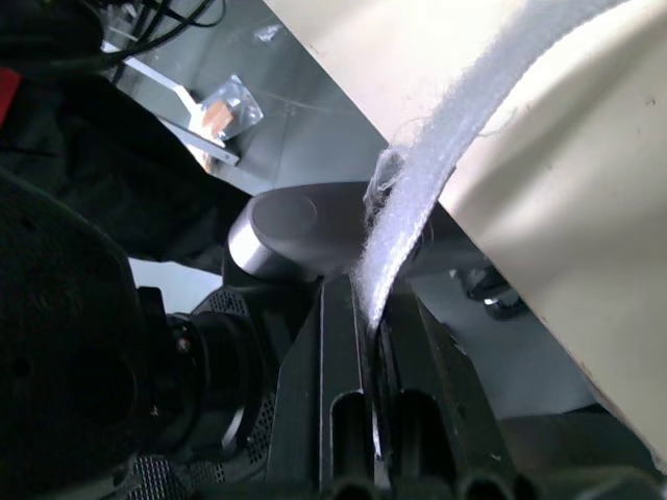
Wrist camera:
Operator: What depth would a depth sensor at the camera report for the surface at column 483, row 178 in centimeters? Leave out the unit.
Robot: 12.5
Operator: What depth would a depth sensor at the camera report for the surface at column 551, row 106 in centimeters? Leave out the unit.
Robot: 11.5
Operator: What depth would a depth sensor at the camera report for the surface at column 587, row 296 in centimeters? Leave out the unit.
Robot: 10.6
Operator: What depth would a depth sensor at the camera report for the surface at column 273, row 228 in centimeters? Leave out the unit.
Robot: 33.1
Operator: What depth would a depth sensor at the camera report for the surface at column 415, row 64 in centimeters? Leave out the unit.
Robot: 15.4
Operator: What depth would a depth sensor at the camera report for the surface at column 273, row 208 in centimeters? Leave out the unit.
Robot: 33.8
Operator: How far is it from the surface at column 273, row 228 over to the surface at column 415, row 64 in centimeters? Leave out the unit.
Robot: 20.1
